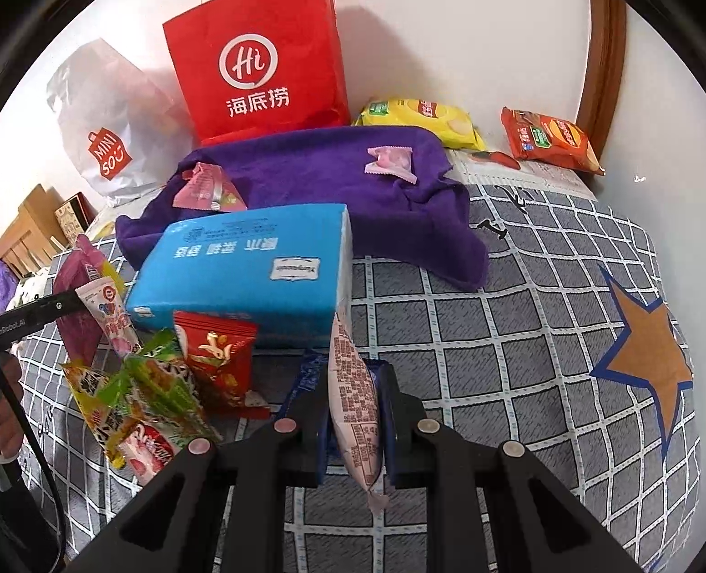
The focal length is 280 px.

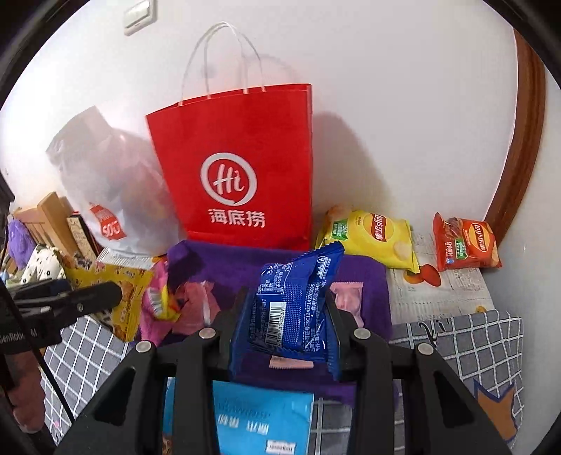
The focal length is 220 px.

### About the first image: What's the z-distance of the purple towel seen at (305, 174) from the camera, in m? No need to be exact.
0.31

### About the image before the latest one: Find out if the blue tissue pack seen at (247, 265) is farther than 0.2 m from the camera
nope

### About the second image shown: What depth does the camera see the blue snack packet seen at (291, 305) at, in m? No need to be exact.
0.10

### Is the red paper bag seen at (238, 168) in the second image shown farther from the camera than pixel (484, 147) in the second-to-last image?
nope

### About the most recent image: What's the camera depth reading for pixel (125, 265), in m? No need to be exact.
0.38

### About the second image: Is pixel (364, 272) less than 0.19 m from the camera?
nope

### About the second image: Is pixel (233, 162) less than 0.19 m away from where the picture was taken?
nope

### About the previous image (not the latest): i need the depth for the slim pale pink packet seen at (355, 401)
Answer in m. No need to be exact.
0.09

